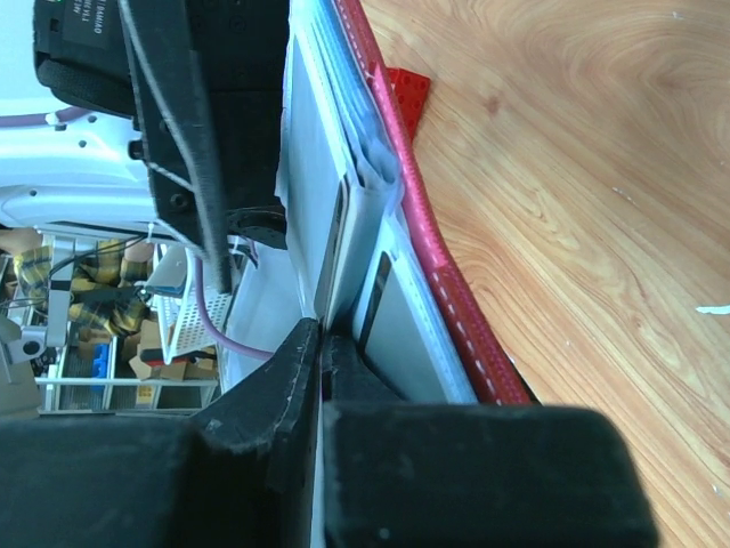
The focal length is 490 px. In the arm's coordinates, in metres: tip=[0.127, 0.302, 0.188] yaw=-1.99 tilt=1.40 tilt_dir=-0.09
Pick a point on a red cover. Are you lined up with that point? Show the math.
Red cover: at (480, 368)
Going straight down, the gripper lands at: (664, 363)
Offset right in the picture ~ 0.075 m (as if seen from straight overhead; perspective puts the point's pixel left of the landing spot)
Offset up in the picture ~ -0.020 m
Picture right, in the arm's axes = (cos(yaw), sin(yaw)) = (cos(-1.99), sin(-1.99)) = (-0.407, -0.913)
Picture up, in the arm's axes = (-sin(yaw), cos(yaw)) = (0.913, -0.407)
Move = offset right * picture right + offset up * picture up = 0.075 * (-0.407, -0.913) + (-0.020) * (0.913, -0.407) = (-0.049, -0.060) m
New position = tip + move = (0.127, 0.302) + (-0.049, -0.060) = (0.078, 0.242) m
Length of the move = sqrt((-0.049)**2 + (-0.060)**2) = 0.077 m
Lined up (within 0.02 m)? 0.077 >= 0.02, so no
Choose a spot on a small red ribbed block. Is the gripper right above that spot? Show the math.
Small red ribbed block: at (410, 85)
Going straight down, the gripper lands at: (664, 363)
Offset right in the picture ~ -0.148 m
Offset up in the picture ~ 0.253 m
Picture right, in the arm's axes = (cos(yaw), sin(yaw)) = (cos(-1.99), sin(-1.99)) = (-0.407, -0.913)
Picture up, in the arm's axes = (-sin(yaw), cos(yaw)) = (0.913, -0.407)
Move = offset right * picture right + offset up * picture up = -0.148 * (-0.407, -0.913) + 0.253 * (0.913, -0.407) = (0.291, 0.032) m
New position = tip + move = (0.127, 0.302) + (0.291, 0.032) = (0.418, 0.334) m
Length of the move = sqrt(0.291**2 + 0.032**2) = 0.293 m
Lined up (within 0.02 m)? 0.293 >= 0.02, so no
